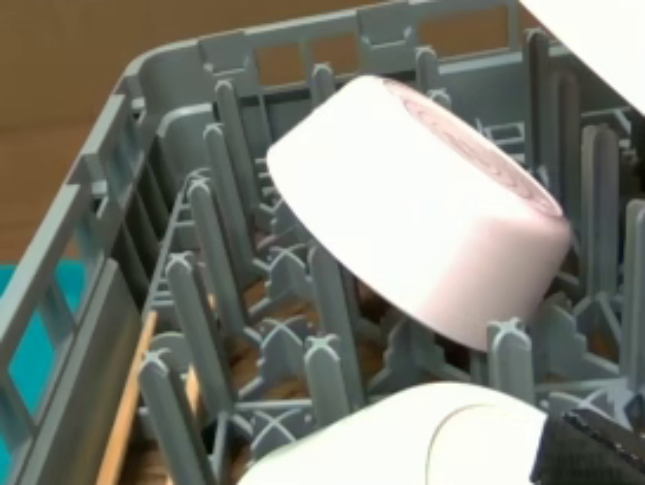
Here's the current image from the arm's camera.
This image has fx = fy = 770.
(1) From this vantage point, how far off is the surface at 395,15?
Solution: 44.0 centimetres.
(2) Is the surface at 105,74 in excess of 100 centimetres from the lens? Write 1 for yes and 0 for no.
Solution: 0
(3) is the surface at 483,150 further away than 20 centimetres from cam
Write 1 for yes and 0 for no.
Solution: 1
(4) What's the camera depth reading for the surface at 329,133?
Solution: 28.1 centimetres.
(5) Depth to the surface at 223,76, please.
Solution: 45.4 centimetres.
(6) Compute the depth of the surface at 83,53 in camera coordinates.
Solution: 60.9 centimetres.
